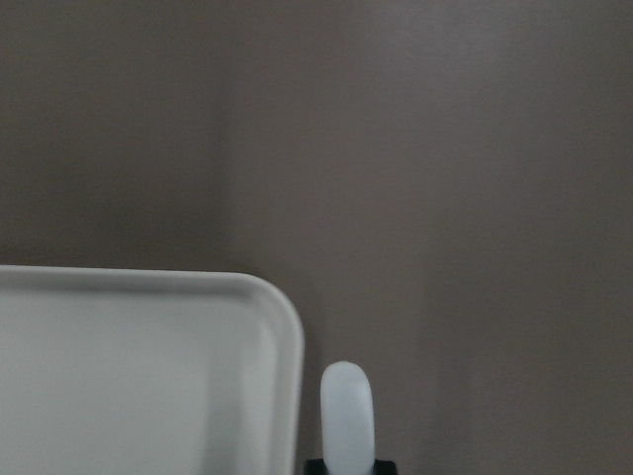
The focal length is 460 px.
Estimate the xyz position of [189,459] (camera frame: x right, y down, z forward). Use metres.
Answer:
(-0.058, 0.100, 0.210)

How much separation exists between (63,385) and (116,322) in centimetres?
3.5

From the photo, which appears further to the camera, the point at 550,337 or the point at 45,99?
the point at 550,337

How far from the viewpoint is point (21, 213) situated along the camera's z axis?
8.19 inches

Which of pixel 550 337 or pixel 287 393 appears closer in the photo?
pixel 287 393

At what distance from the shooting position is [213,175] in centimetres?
22.5

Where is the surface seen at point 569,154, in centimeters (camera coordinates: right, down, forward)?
(14.3, -4.9, 26.1)

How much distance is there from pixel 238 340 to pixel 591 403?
19.5 centimetres

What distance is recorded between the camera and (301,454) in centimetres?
22.1

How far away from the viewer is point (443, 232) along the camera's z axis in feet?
0.80

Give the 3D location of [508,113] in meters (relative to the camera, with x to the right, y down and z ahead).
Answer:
(0.107, -0.071, 0.257)

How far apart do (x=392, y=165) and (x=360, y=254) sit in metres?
0.05

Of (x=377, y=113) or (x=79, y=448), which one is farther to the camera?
(x=377, y=113)

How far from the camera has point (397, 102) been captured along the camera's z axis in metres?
0.24

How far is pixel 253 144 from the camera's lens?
0.753 feet

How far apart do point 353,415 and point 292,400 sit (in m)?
0.07

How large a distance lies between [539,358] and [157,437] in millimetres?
198

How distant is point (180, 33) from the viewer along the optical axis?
0.23m

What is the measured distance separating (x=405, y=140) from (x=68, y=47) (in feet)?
0.56

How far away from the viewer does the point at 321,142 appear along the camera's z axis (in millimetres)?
236

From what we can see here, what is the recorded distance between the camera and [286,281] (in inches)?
8.93
